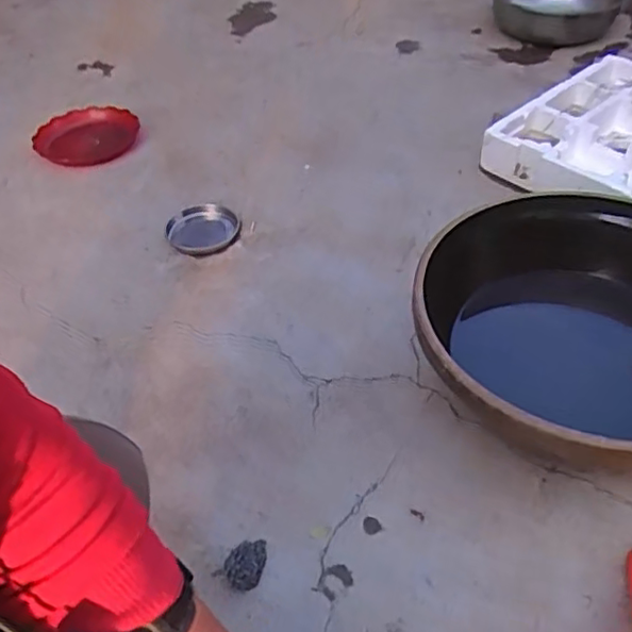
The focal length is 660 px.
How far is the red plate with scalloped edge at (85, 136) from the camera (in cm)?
148.9
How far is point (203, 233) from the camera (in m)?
1.212
